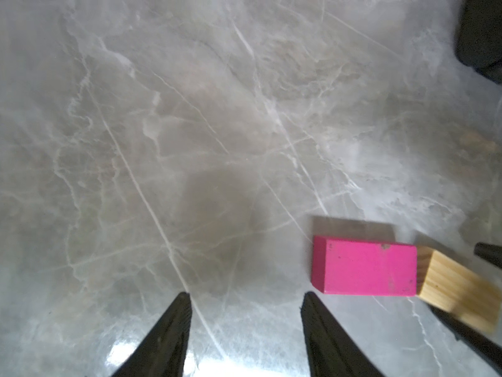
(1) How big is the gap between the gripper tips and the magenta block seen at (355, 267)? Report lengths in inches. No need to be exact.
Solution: approx 3 in
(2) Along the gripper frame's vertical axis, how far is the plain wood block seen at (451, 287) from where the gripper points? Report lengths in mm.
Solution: Go 23 mm down.
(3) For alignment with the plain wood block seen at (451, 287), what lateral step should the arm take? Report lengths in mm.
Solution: Should be 127 mm right.
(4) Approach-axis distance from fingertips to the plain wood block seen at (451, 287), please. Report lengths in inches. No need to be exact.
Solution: Still 1 in.
